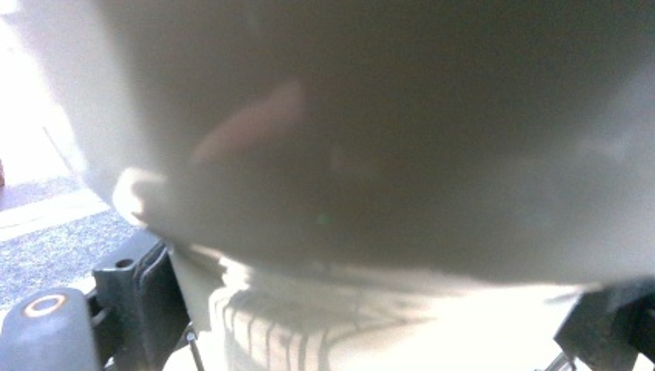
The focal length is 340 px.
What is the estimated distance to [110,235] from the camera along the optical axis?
4.045 ft

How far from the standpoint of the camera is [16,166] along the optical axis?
61.45 inches

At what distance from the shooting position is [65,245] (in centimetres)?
118.2

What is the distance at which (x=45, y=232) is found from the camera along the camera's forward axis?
122.1 centimetres

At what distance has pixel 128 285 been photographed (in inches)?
2.53

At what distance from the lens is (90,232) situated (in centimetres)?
123.7
